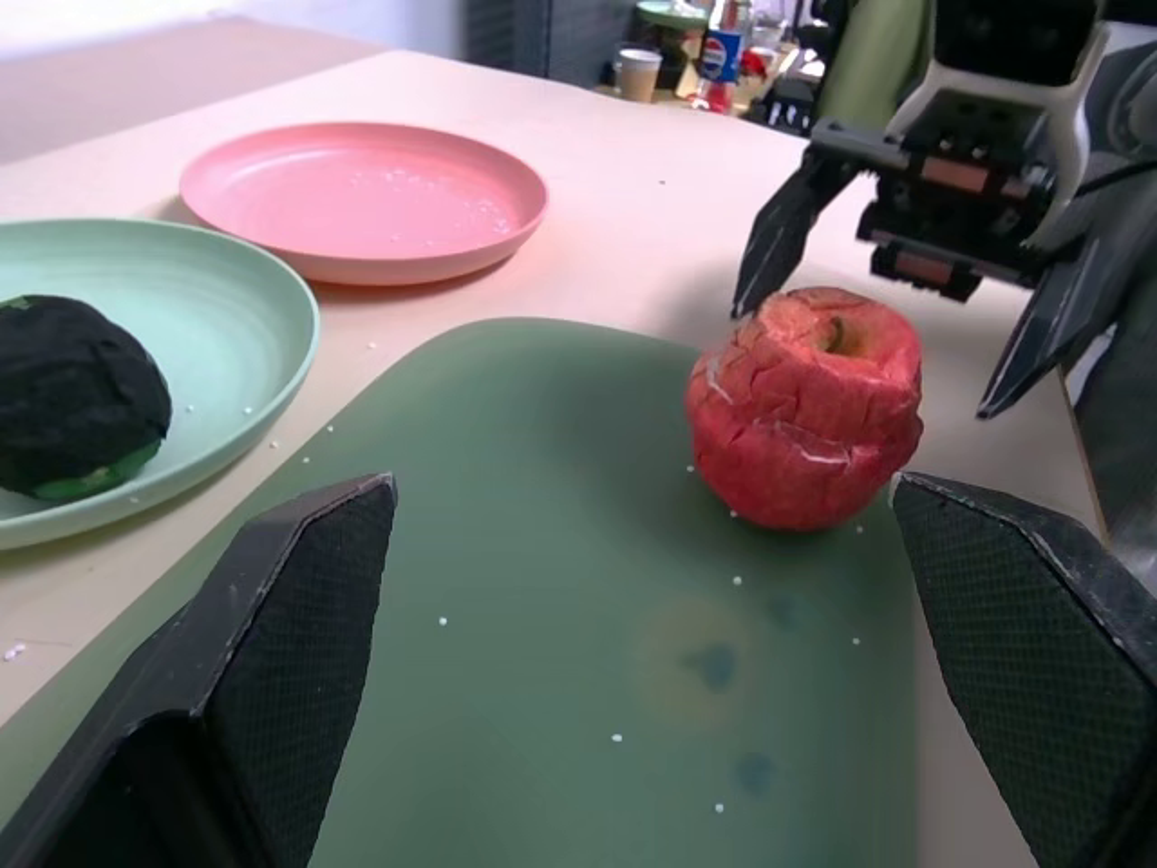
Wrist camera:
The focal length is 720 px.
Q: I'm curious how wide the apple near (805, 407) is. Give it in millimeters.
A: around 78 mm
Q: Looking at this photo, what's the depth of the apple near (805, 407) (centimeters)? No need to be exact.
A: around 21 cm
